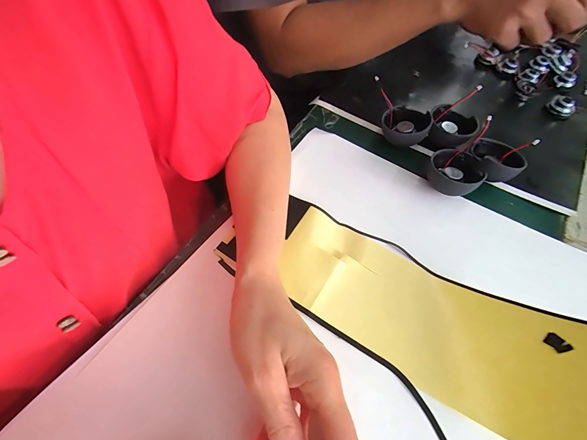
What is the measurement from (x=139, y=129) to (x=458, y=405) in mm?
336

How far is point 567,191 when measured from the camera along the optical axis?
0.374 meters

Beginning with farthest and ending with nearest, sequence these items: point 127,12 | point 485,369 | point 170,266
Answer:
1. point 170,266
2. point 485,369
3. point 127,12

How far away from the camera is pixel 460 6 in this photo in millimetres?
343

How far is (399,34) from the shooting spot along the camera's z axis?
0.390 meters

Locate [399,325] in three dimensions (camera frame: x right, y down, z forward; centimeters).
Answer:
(10.2, 10.2, 28.6)

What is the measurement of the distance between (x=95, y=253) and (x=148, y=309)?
3.26 inches

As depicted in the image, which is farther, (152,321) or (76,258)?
(152,321)

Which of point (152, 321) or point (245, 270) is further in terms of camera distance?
point (152, 321)

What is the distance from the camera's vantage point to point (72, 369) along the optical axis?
0.858 ft

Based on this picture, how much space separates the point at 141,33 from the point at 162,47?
0.045 ft

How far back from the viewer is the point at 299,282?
283mm

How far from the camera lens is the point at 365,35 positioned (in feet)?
1.345

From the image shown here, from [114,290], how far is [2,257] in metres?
0.094

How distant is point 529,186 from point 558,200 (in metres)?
0.034

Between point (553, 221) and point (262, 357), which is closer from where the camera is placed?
point (262, 357)

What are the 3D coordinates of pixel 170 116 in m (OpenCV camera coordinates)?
(-0.100, -0.084, 0.240)

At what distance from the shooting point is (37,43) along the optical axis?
157 mm

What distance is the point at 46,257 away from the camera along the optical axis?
0.642 feet

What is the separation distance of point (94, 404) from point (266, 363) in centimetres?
17.5

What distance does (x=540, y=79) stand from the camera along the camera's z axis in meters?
0.503

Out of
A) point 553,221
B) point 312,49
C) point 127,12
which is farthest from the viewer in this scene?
point 312,49

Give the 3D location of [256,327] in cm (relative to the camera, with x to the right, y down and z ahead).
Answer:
(-2.5, 7.4, 20.4)
